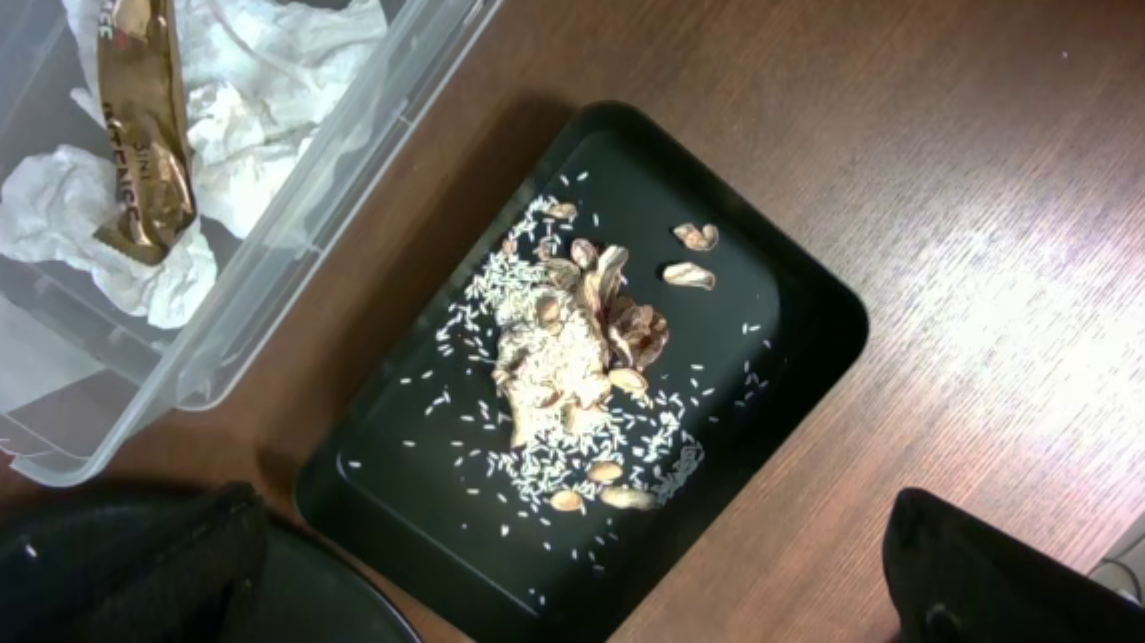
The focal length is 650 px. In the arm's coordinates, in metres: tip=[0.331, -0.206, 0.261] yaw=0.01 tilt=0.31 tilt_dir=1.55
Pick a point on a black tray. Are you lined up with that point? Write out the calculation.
Black tray: pixel (383, 499)
Spot straight below the gripper: (569, 287)
Error right in the picture ≈ -0.108 m
Error up in the picture ≈ -0.127 m
Picture right, in the arm's axes = (cos(yaw), sin(yaw)) = (cos(0.01), sin(0.01)) = (1.000, 0.010)
Picture up, in the arm's axes = (-sin(yaw), cos(yaw)) = (-0.010, 1.000)
Move = error right · picture right + error up · picture up = -0.108 · (1.000, 0.010) + (-0.127) · (-0.010, 1.000) = (-0.107, -0.128) m
New position = tip + move = (0.331, -0.206) + (-0.107, -0.128) = (0.224, -0.334) m
Distance to move = √((-0.107)² + (-0.128)²) = 0.167 m
Lined up (within 0.02 m)? 0.167 ≥ 0.02, so no
